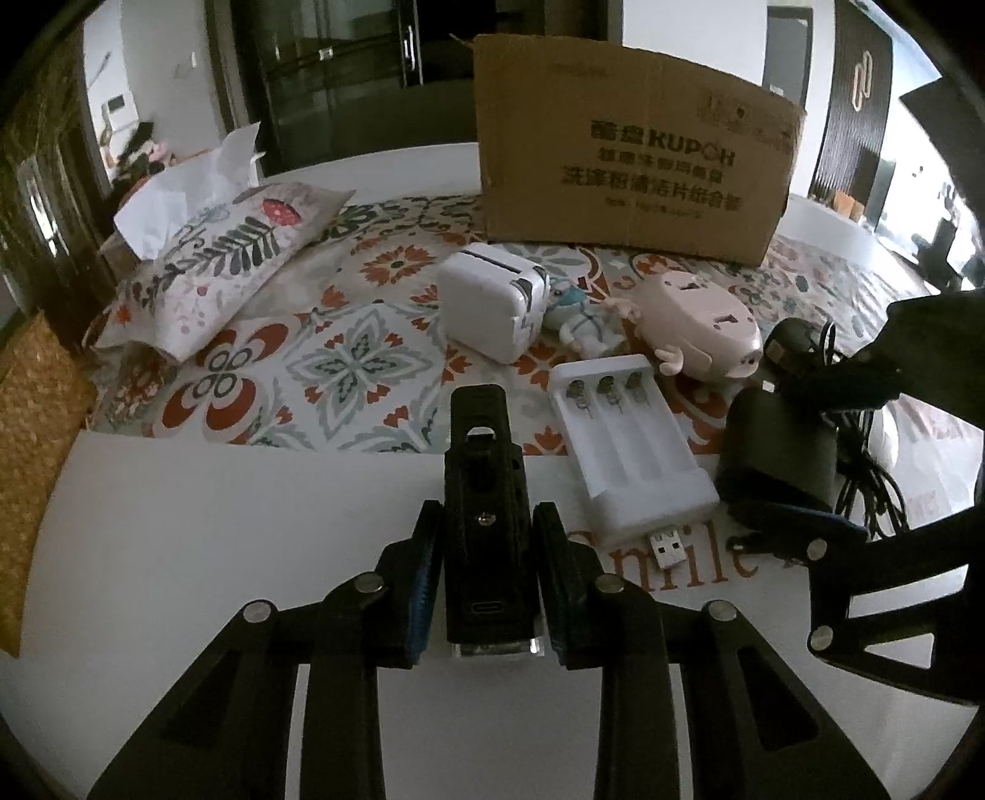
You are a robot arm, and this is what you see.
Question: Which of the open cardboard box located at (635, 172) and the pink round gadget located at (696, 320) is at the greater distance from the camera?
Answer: The open cardboard box.

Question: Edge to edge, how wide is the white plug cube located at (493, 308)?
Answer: About 5.1 cm, judging by the image.

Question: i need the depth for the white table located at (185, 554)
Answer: About 11.9 cm from the camera.

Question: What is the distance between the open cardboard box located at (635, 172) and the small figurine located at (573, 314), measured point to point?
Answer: 11.7 cm or so.

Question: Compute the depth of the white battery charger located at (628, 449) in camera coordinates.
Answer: It's about 13.6 cm away.

